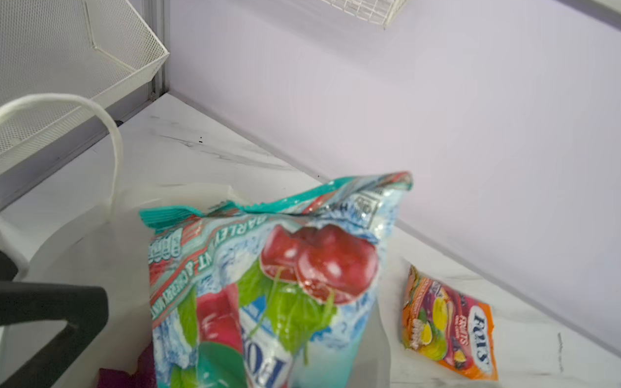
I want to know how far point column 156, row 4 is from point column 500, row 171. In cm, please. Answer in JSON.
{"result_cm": 62.4}

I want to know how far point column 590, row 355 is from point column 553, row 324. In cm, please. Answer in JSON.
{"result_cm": 6.7}

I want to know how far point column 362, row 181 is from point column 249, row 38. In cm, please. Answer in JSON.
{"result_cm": 54.3}

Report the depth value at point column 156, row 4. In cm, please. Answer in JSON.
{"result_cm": 57.9}

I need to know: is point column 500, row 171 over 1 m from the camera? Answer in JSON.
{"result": false}

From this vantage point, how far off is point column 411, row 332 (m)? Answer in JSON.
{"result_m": 0.486}

